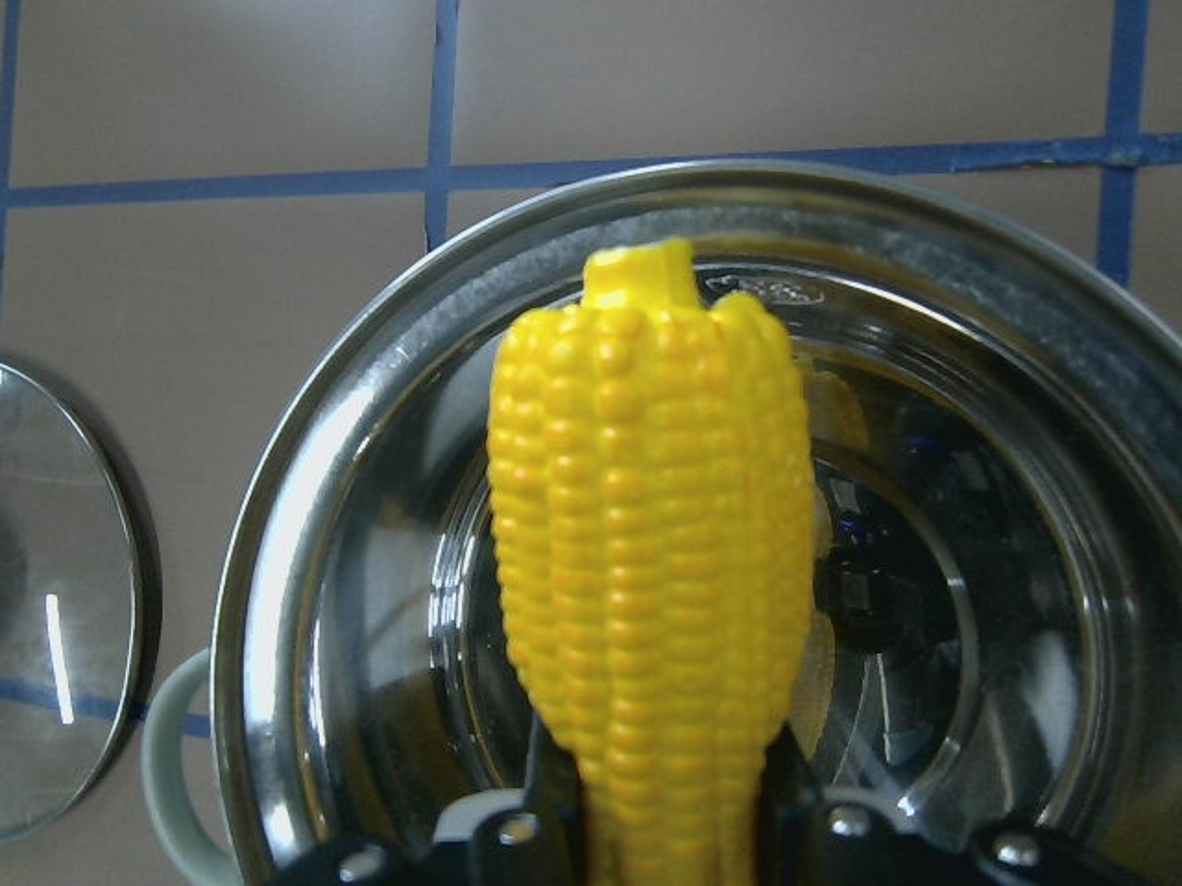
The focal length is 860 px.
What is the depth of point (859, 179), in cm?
17.6
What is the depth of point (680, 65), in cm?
31.7
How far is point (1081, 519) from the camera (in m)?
0.198
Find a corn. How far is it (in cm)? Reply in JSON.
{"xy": [651, 469], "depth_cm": 11.9}
